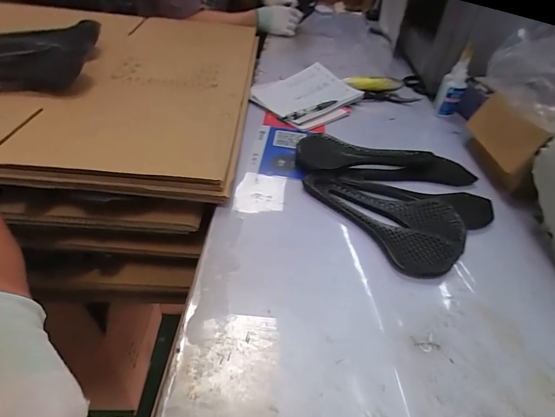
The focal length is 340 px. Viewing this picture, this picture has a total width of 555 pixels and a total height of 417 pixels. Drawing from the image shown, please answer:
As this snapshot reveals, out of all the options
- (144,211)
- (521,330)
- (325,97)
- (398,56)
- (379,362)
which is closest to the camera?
(379,362)

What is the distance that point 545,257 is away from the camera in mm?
447

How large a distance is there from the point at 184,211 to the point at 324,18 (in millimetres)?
1046

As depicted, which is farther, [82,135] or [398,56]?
[398,56]

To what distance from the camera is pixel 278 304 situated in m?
0.362

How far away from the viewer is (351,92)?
2.444 ft

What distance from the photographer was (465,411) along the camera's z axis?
29.5 cm

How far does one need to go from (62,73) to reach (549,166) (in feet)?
2.509

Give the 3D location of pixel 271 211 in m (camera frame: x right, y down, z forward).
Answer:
(-0.009, 0.004, 0.473)

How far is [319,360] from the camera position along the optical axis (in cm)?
31.7

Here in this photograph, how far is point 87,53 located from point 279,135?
0.402 meters

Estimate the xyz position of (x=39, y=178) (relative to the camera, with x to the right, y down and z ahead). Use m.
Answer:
(-0.302, -0.038, 0.437)

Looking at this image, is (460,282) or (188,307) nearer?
(188,307)

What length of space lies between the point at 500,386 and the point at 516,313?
10.0 cm

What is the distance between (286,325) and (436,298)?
0.173 meters

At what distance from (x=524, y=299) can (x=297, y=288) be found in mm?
260

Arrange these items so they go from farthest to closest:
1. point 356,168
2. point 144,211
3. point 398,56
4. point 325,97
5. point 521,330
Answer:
point 398,56, point 325,97, point 356,168, point 144,211, point 521,330

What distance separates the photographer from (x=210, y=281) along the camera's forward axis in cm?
37.2

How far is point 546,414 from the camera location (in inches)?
11.67

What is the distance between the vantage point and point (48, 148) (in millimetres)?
711

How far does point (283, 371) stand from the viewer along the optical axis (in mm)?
307

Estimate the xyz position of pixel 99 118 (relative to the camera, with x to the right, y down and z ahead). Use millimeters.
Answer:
(-352, -177, 682)

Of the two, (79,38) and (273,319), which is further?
(79,38)
